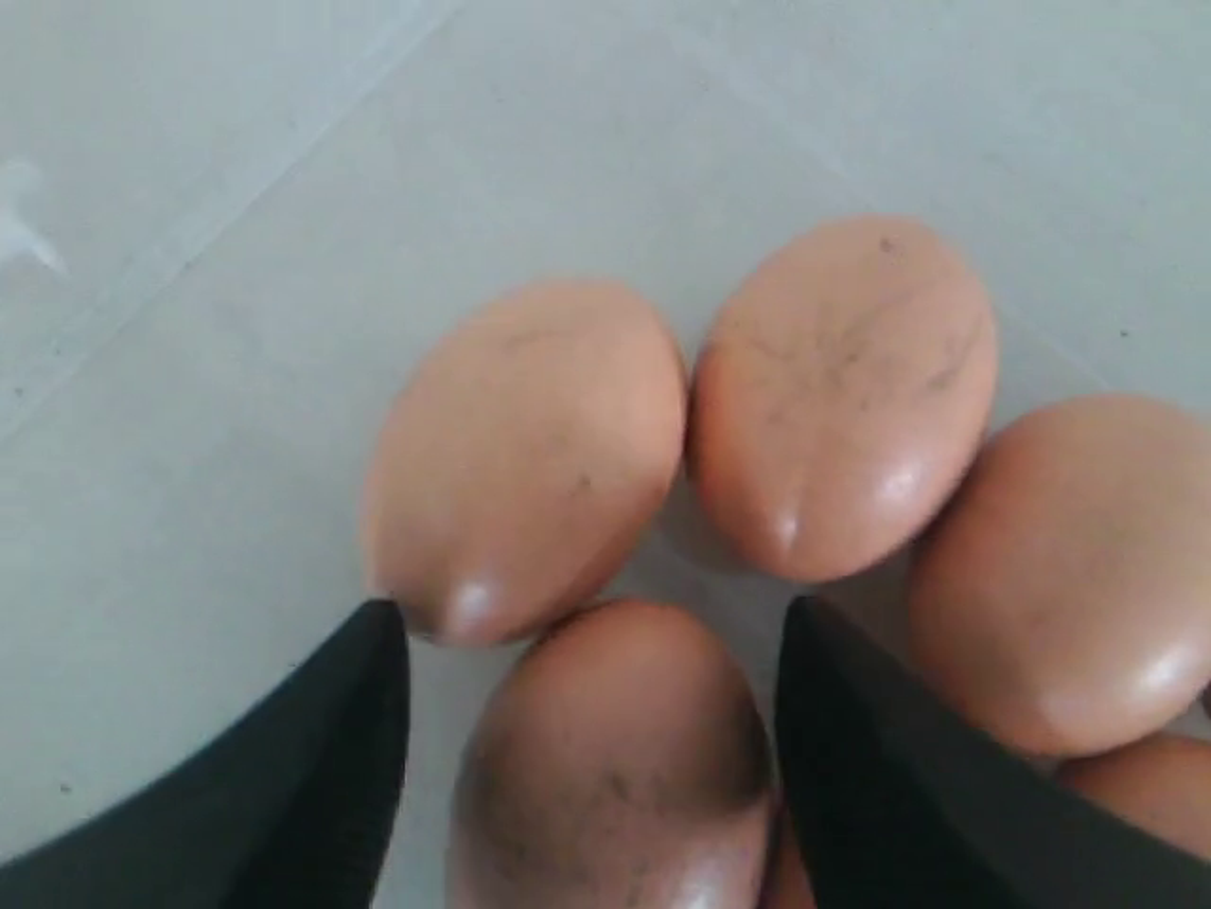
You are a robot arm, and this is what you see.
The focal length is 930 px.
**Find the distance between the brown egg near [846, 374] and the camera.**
12.5 cm

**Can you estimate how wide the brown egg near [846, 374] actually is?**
5.1 cm

